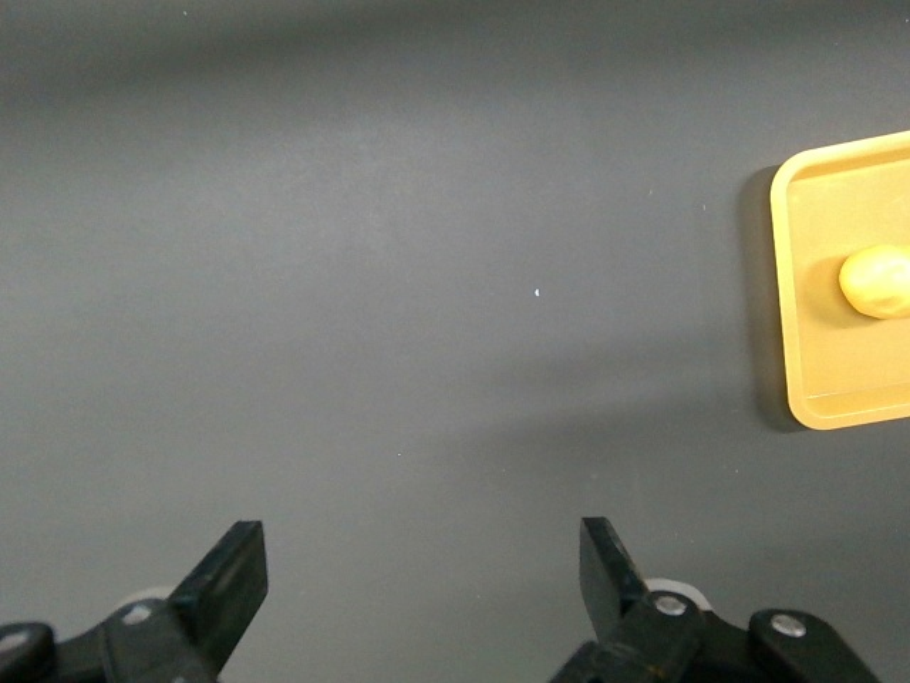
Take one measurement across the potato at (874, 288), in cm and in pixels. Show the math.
True span ≈ 6.5 cm
Edge pixels: (874, 246), (874, 318)
Apparent span = 318 − 246 = 72 px
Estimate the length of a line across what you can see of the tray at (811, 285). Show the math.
True span ≈ 26.5 cm
Edge pixels: (840, 145), (840, 427)
Apparent span = 427 − 145 = 282 px
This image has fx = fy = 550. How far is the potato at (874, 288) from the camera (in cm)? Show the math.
Depth = focal length × true span ÷ apparent span = 550 × 6.5 ÷ 72 = 49.7 cm
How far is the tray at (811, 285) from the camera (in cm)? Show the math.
Depth = focal length × true span ÷ apparent span = 550 × 26.5 ÷ 282 = 51.7 cm
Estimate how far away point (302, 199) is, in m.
0.54
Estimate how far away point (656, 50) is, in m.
0.50
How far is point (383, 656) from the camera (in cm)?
61.7
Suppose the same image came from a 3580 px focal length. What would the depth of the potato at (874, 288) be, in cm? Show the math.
Depth = focal length × true span ÷ apparent span = 3580 × 6.5 ÷ 72 = 323.2 cm
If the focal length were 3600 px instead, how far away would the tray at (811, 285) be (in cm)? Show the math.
Depth = focal length × true span ÷ apparent span = 3600 × 26.5 ÷ 282 = 338.3 cm
